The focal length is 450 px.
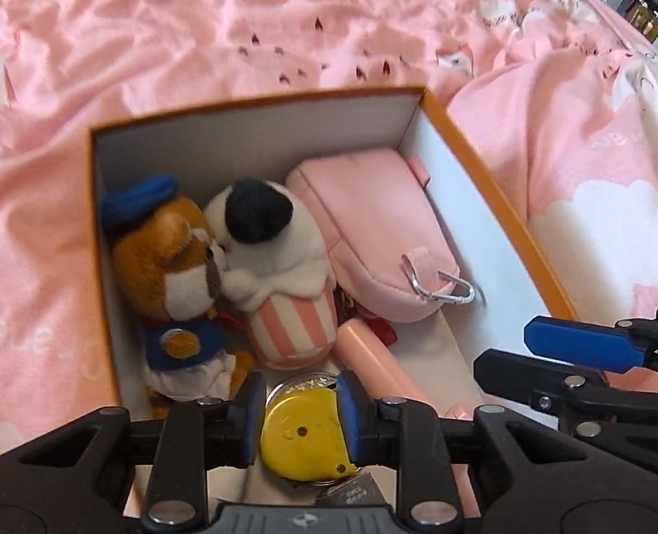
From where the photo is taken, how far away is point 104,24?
374 mm

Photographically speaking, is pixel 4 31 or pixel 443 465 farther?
pixel 4 31

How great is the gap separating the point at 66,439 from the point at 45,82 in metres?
0.379

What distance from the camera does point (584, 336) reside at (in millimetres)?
174

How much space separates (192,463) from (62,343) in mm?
210

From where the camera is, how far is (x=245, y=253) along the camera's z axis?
0.778 ft

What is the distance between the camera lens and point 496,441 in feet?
0.263

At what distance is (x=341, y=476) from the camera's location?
226mm

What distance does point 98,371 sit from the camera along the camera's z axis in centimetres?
23.5

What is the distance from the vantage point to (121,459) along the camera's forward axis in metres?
0.079

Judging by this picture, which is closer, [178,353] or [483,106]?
[178,353]

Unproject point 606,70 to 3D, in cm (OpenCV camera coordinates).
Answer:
(38.3, -27.0, 48.3)

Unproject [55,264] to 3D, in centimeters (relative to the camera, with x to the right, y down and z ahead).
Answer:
(-17.7, -0.2, 25.2)

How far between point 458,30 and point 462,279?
1.451 ft

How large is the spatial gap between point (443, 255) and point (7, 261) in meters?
0.286

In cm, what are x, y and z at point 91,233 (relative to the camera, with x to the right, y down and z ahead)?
(-10.3, -1.5, 17.4)

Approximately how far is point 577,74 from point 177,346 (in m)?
0.520

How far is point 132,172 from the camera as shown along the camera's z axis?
9.40 inches

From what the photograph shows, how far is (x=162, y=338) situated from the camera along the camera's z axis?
213 mm

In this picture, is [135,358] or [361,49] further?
[361,49]

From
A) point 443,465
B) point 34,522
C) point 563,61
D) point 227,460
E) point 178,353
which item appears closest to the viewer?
point 34,522

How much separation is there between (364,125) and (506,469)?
0.258 m

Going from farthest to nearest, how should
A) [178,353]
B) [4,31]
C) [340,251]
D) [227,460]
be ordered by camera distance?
[4,31] > [340,251] > [178,353] > [227,460]
